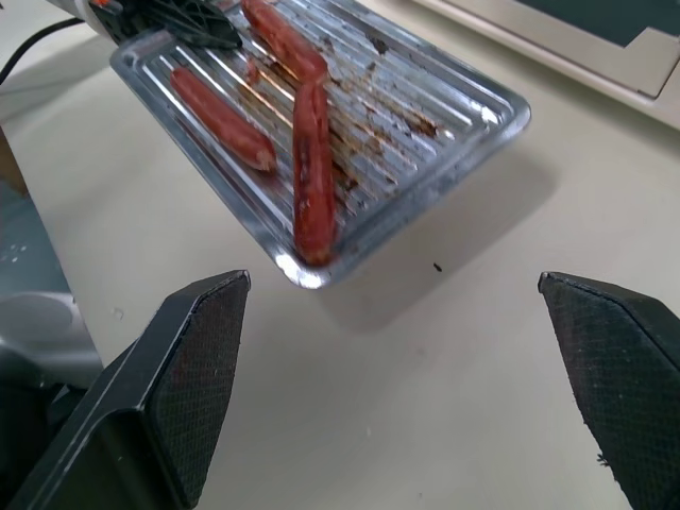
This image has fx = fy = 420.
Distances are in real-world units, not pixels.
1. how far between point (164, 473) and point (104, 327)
Around 18.5 centimeters.
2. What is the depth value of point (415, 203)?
Around 20.3 centimeters.
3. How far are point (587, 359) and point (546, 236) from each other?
Around 14.1 centimeters.
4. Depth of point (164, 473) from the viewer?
Around 6.1 centimeters.
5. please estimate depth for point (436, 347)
Around 18.6 centimeters.
